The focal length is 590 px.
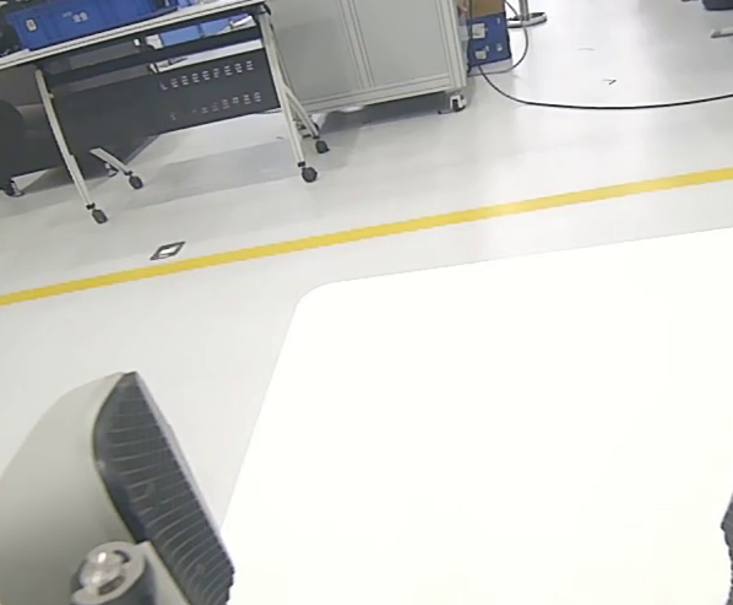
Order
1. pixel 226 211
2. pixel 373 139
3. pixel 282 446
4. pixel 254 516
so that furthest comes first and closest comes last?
pixel 373 139
pixel 226 211
pixel 282 446
pixel 254 516

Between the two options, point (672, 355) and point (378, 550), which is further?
point (672, 355)

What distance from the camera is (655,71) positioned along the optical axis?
9.354 feet

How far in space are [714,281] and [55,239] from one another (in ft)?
9.72

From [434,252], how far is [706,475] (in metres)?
1.72

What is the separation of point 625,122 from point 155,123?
2.02m

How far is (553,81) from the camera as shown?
3.04 m

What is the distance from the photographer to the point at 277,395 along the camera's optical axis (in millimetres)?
441

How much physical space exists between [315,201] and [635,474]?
230.4 centimetres

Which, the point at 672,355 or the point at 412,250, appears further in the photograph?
the point at 412,250

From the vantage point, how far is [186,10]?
250.3cm

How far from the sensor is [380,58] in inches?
118.25

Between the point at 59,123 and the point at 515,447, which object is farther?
the point at 59,123

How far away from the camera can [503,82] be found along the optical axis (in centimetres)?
316.3

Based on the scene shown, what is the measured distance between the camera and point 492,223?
2045 millimetres

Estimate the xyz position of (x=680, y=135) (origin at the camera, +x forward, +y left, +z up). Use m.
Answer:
(2.227, -1.222, 0.667)

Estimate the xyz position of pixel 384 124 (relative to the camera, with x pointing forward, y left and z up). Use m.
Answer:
(3.051, -0.096, 0.861)

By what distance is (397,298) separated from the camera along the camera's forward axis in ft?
1.64

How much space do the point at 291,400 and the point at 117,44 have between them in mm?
2654

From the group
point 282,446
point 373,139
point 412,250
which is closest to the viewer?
point 282,446

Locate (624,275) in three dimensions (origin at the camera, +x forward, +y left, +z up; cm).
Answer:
(44.6, -20.2, 2.4)

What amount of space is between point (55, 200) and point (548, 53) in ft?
8.97

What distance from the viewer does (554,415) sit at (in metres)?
0.35
